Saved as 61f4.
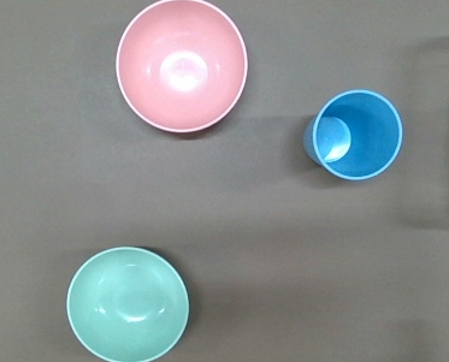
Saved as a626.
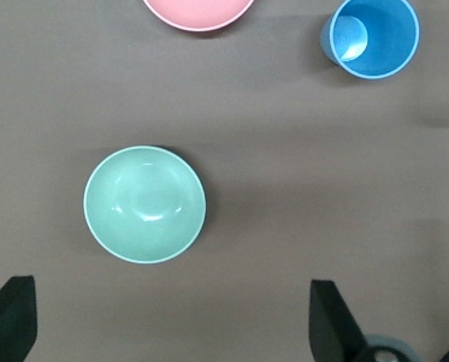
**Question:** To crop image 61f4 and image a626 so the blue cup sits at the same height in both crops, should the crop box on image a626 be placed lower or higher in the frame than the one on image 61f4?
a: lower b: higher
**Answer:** b

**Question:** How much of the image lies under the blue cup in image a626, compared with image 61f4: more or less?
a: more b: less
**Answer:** a

